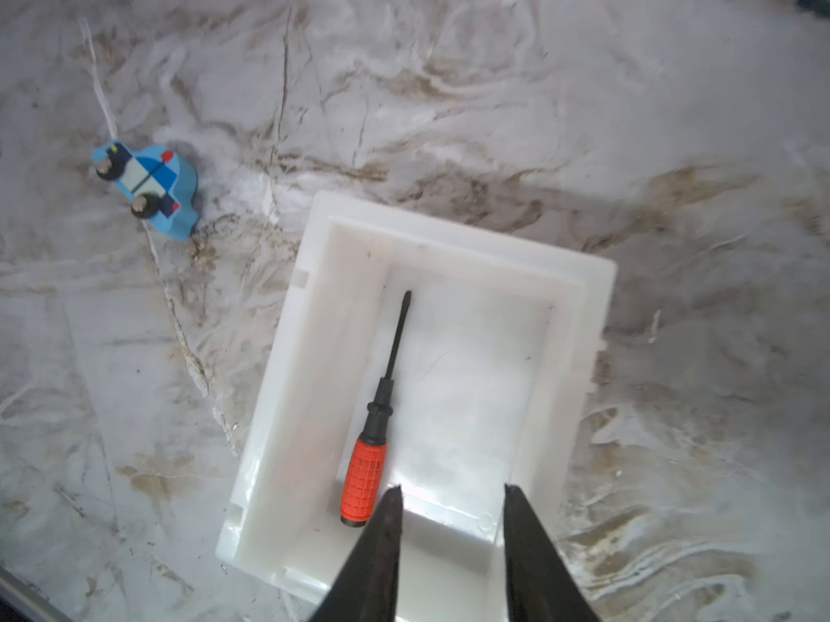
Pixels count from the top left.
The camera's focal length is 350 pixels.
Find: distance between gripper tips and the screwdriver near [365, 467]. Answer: My estimate: 11.0cm.
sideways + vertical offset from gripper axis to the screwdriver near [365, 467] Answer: It's 4.5cm left and 7.0cm down in the gripper's frame.
